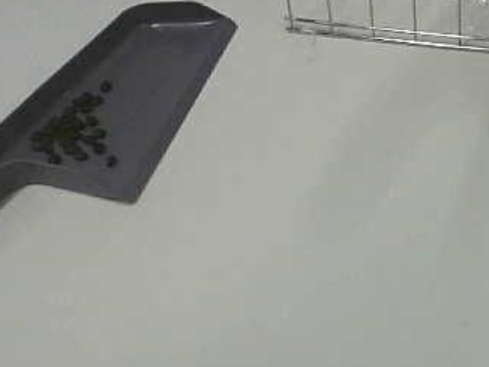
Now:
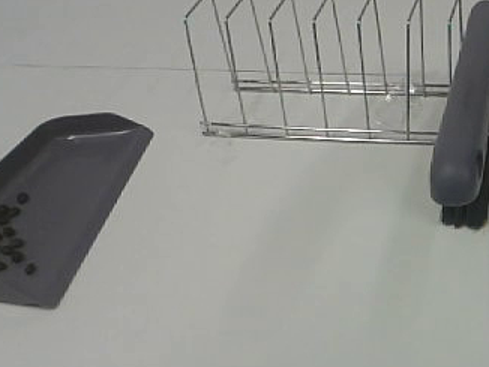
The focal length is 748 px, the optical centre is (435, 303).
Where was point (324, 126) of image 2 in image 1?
[413, 29]
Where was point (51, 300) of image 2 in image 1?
[130, 195]
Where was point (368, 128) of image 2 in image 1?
[459, 33]
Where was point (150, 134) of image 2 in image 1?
[234, 26]
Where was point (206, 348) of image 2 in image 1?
[278, 259]
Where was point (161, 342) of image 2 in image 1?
[234, 249]
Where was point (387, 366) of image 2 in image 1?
[459, 294]
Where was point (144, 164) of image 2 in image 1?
[227, 58]
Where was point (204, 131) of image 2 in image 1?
[288, 26]
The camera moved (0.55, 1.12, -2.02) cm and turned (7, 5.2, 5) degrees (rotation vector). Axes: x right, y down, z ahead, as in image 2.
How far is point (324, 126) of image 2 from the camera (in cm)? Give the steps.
Match in image 1: (413, 29)
Lens distortion: small
With the camera's turn undone = (413, 29) rotated by (-7, -5.2, -5) degrees = (327, 133)
Disparity in y = 133 - 126 = 7 px, too small to triangulate
Estimated depth ≈ 66.9 cm
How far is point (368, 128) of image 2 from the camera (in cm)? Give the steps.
Match in image 1: (459, 33)
Lens distortion: small
With the camera's turn undone = (459, 33) rotated by (-7, -5.2, -5) degrees = (372, 134)
Disparity in y = 134 - 128 = 6 px, too small to triangulate
Estimated depth ≈ 66.7 cm
